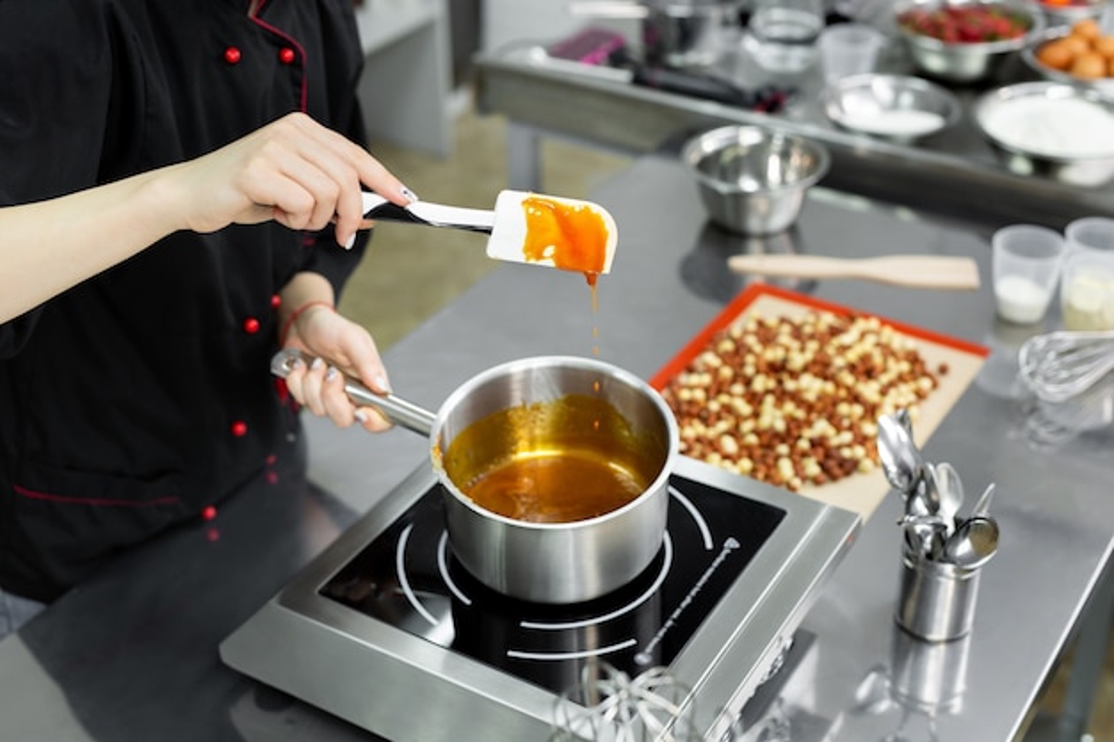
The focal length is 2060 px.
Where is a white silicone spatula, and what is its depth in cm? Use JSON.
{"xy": [520, 228], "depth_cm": 149.7}
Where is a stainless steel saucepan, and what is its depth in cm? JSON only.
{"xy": [547, 472], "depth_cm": 162.6}
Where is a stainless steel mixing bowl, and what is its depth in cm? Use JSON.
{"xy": [753, 177], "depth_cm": 223.5}
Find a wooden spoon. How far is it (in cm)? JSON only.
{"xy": [867, 269], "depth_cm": 206.3}
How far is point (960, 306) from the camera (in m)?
2.039
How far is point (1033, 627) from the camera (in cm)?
164.6
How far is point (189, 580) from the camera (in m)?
1.716
